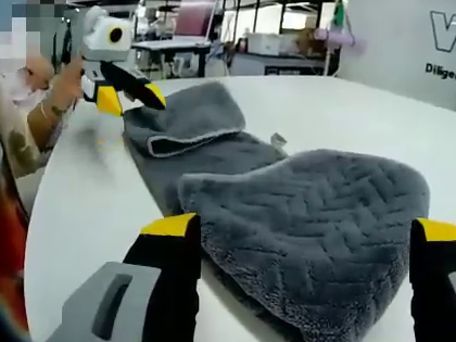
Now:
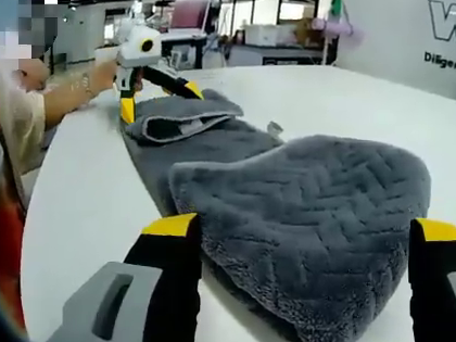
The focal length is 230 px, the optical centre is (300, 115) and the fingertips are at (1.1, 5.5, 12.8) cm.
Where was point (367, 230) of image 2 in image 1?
[369, 241]
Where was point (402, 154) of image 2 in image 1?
[403, 169]
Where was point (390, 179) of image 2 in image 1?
[391, 193]
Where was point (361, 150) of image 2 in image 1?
[362, 164]
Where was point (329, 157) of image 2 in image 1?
[331, 171]
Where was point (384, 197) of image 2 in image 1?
[386, 210]
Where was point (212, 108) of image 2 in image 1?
[216, 118]
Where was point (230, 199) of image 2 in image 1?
[238, 210]
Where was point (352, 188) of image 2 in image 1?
[355, 201]
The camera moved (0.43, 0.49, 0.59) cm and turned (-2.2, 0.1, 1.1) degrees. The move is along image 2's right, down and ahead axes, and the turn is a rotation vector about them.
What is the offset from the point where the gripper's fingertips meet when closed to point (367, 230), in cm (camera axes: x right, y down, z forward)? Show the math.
Same point in image 1: (369, 241)
Lens distortion: too large to triangulate
Depth ≈ 12.1 cm
Right of the camera ≈ 4.0 cm
Down from the camera ≈ 6.8 cm
From the fingertips = (right, down, depth) − fingertips = (4.0, 6.8, 12.1) − (1.1, 5.5, 12.8) = (2.9, 1.3, -0.7) cm
If I closed now, would that point be between the fingertips? maybe
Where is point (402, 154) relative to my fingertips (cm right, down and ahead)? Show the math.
Same point in image 1: (403, 169)
Lens distortion: too large to triangulate
Depth ≈ 18.2 cm
Right of the camera ≈ 8.7 cm
Down from the camera ≈ 3.4 cm
From the fingertips = (right, down, depth) − fingertips = (8.7, 3.4, 18.2) − (1.1, 5.5, 12.8) = (7.6, -2.1, 5.4) cm
If I closed now, would that point be between the fingertips? no
